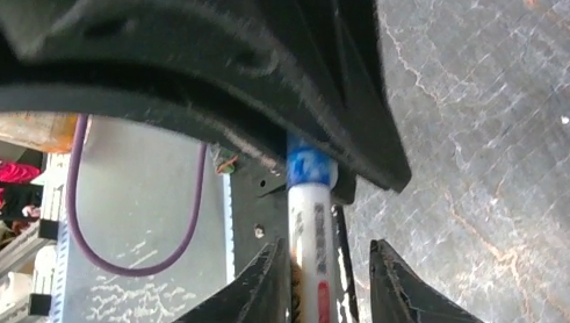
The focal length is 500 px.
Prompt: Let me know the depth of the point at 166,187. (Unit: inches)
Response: about 21.8 in

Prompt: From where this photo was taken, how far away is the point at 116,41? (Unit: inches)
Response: about 3.3 in

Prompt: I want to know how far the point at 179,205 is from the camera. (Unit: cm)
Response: about 52.5 cm

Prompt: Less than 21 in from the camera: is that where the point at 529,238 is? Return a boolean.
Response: true

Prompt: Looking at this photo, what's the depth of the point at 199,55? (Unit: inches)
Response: about 3.9 in

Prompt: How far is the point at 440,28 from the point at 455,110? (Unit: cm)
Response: about 6.5 cm

